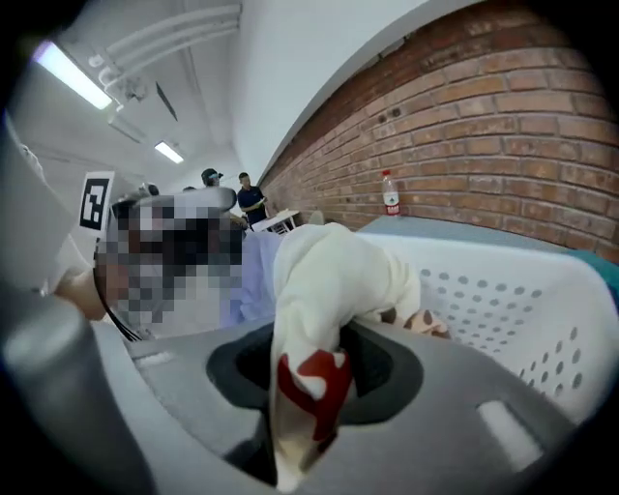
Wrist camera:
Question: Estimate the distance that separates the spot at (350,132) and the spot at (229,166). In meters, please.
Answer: approx 4.182 m

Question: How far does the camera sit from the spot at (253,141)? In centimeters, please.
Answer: About 158.5 cm.

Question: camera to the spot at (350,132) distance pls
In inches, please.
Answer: It's 24.9 in away.

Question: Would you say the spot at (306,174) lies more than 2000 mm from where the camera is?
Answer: nope

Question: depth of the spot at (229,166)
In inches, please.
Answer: It's about 139.4 in away.

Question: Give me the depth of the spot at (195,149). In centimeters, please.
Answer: Looks like 289.5 cm.

